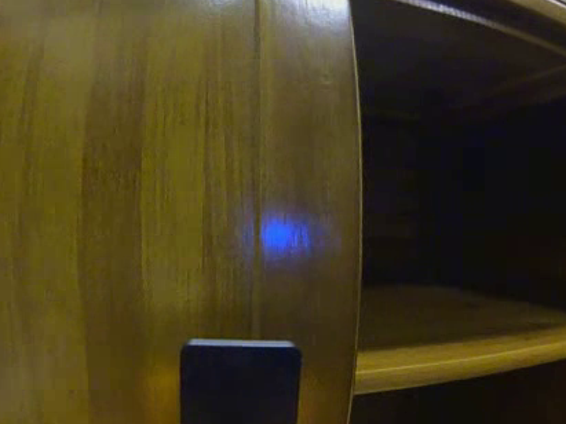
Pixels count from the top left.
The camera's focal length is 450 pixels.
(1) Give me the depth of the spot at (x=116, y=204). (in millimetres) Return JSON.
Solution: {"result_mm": 140}
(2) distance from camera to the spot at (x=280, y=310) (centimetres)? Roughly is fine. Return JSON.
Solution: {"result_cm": 15}
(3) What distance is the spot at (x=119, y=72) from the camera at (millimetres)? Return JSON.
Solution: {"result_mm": 142}
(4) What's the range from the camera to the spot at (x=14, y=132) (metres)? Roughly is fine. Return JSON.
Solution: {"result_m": 0.13}
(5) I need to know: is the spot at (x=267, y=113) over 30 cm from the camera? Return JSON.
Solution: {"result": false}
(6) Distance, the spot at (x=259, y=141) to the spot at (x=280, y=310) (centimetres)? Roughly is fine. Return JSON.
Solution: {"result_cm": 7}
